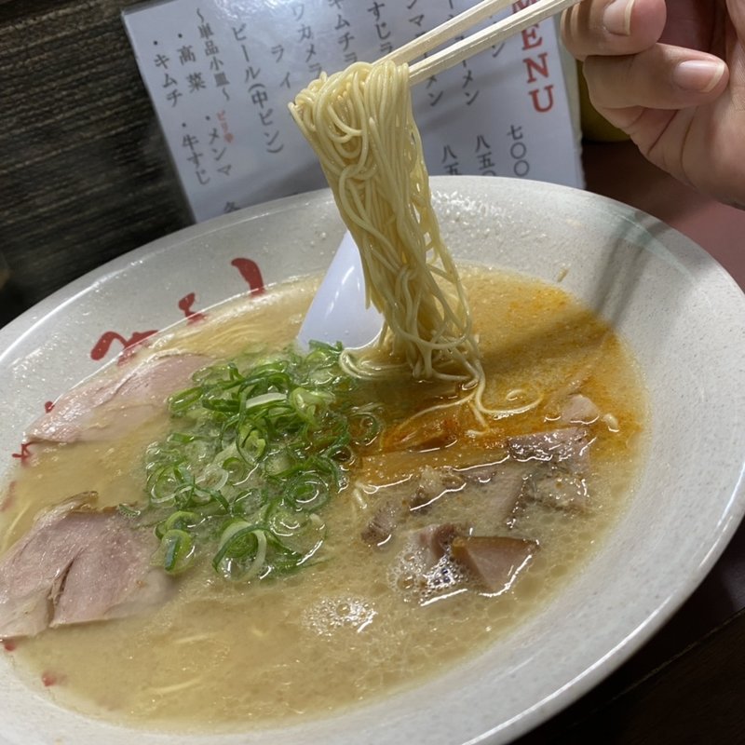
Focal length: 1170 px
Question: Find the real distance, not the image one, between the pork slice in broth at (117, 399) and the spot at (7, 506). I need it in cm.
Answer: 4.6 centimetres

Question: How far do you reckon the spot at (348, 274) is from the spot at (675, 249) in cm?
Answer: 10.0 centimetres

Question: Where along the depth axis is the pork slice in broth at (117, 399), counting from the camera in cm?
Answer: 35.1 centimetres

